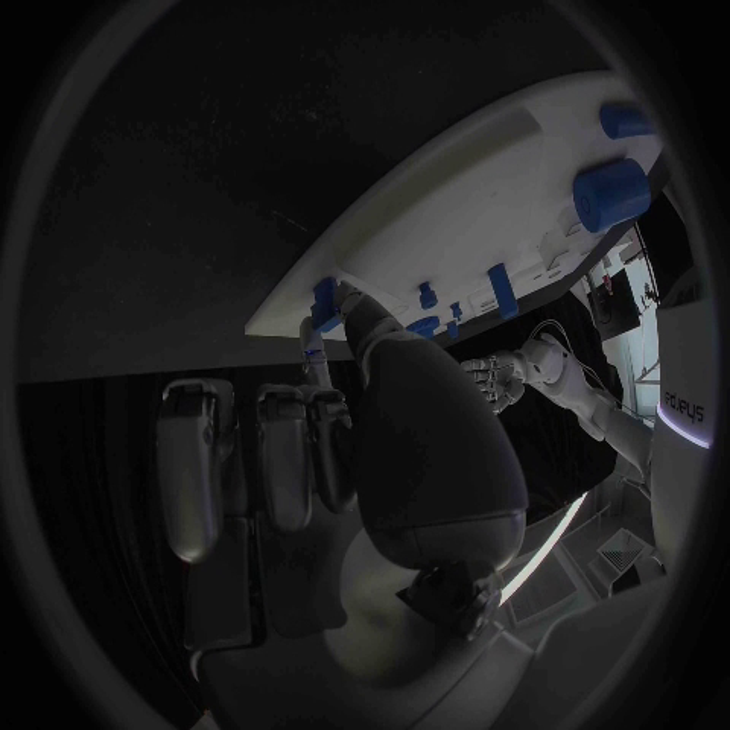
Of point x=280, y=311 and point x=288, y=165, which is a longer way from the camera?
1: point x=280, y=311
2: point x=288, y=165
1
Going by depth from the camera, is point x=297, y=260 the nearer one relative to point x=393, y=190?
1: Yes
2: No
2
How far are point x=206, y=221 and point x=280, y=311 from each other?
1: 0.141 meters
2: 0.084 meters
2
